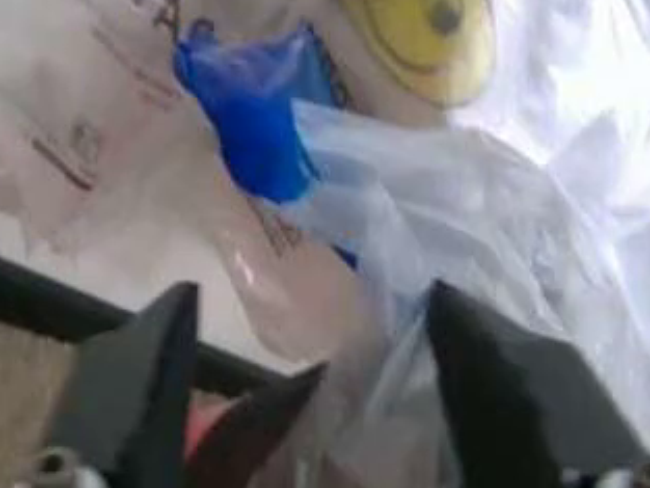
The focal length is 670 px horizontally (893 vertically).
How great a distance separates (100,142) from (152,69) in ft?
0.12

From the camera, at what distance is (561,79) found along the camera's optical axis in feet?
1.20

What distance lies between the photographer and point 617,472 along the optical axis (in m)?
0.09

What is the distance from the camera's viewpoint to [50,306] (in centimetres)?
52.2

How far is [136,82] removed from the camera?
0.29 m

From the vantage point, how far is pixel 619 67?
36.5cm

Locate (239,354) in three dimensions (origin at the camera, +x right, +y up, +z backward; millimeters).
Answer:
(-81, -81, -642)

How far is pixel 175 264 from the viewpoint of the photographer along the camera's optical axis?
517 mm

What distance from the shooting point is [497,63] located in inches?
14.29

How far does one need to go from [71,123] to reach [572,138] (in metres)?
0.26

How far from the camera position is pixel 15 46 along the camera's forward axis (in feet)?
0.92

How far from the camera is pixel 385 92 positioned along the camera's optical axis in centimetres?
37.6

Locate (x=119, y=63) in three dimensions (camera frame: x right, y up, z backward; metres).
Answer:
(-0.088, 0.058, -0.288)

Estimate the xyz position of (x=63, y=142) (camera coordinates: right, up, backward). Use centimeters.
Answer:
(-11.8, 3.4, -30.0)
